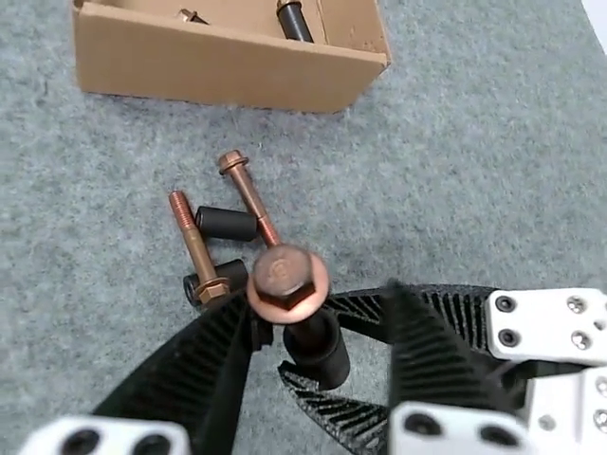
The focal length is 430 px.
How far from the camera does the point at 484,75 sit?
0.419 metres

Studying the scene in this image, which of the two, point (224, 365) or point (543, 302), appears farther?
point (543, 302)

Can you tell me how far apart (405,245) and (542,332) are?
19.4cm

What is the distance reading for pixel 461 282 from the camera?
0.318 m

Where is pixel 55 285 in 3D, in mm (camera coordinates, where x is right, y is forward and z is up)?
(-123, 224, -33)

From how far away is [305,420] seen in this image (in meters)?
0.241

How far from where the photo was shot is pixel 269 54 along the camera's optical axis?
249mm

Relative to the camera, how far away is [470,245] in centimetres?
33.4

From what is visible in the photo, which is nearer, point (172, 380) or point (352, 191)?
point (172, 380)

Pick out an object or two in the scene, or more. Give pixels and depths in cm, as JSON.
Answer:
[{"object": "black sleeve", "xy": [226, 224], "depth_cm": 24.7}, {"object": "long bolt", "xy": [249, 199], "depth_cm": 26.4}]

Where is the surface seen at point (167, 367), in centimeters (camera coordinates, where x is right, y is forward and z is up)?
(-2.7, 9.4, -3.2)

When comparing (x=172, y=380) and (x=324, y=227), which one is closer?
(x=172, y=380)

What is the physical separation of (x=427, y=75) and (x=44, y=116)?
0.307m

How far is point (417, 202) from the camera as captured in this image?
331 millimetres

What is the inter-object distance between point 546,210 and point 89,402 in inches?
14.87

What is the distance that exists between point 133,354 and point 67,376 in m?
0.031

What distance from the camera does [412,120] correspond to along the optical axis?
0.361 meters

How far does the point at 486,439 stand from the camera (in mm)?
74
